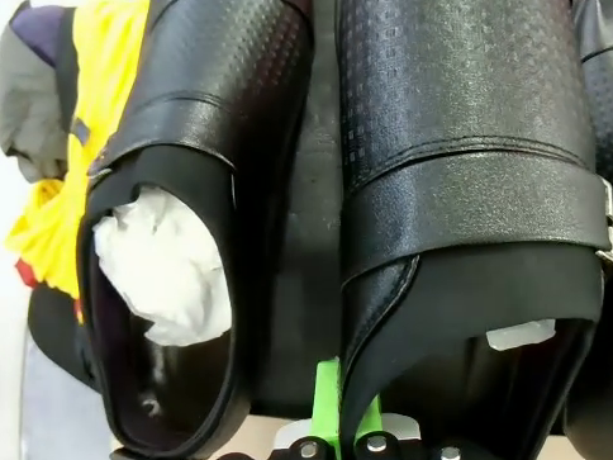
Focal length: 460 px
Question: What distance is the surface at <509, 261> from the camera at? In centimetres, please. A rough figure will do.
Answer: About 9 centimetres.

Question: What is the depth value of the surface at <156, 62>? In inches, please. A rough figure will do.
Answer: About 7 inches.

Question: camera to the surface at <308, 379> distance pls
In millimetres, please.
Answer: About 237 millimetres.

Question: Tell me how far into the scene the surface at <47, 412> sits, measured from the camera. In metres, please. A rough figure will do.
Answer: About 1.24 metres.

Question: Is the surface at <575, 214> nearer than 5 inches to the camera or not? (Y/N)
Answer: Y.

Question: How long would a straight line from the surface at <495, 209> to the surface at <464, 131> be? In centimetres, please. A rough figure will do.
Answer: About 2 centimetres.

